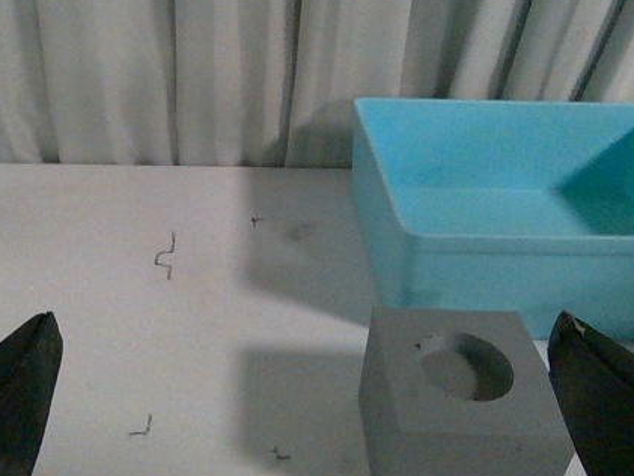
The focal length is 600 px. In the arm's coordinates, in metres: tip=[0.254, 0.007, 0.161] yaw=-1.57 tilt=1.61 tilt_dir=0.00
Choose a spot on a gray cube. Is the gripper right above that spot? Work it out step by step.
Gray cube: at (463, 433)
Going straight down, the gripper lands: below the image
Offset right in the image ≈ 0.107 m
Offset up in the image ≈ 0.121 m
Image right, in the arm's axes = (cos(yaw), sin(yaw)) = (cos(-1.57), sin(-1.57)) = (0.001, -1.000)
Image up, in the arm's axes = (-sin(yaw), cos(yaw)) = (1.000, 0.001)
Move = offset right · image right + offset up · image up = 0.107 · (0.001, -1.000) + 0.121 · (1.000, 0.001) = (0.121, -0.107) m
Target = tip + move = (0.254, 0.007) + (0.121, -0.107) = (0.375, -0.100) m
Length of the move = √(0.121² + (-0.107)²) = 0.162 m
Lined up (within 0.02 m)? 0.162 ≥ 0.02, so no
